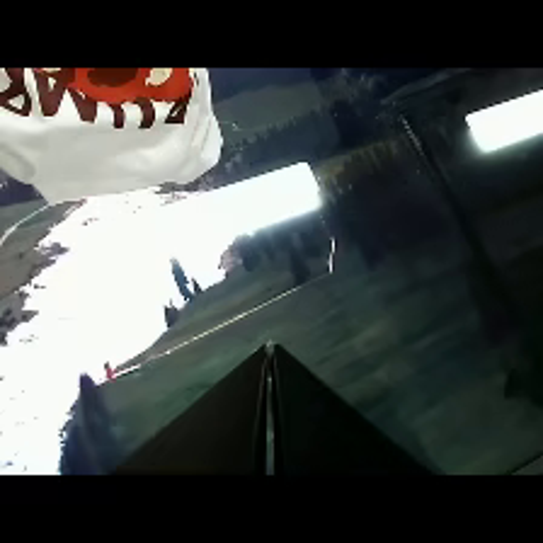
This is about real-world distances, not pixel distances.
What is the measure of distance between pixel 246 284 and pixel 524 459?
30.2 centimetres

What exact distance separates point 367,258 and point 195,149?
194mm

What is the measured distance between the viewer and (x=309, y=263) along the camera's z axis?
54.6cm

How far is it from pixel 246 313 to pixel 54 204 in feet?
0.639

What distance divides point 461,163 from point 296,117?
0.599 ft

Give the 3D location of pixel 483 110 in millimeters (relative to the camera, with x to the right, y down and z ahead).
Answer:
(253, -187, 639)

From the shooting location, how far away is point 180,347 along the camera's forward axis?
1.638ft

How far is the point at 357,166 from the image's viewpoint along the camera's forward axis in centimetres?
58.7

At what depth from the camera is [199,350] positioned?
19.76 inches

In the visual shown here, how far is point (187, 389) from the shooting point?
0.490 meters

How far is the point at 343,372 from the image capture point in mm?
523

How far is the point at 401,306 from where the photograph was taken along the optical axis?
0.553 m

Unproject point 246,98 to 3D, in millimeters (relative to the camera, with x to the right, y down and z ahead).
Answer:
(-7, -182, 581)

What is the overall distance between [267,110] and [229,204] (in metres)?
0.112

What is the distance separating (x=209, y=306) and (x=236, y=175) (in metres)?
0.131

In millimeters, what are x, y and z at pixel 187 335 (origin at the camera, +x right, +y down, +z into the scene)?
(-56, 48, 503)

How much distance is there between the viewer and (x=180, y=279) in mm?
517

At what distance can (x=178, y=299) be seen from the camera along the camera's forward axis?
1.677 ft
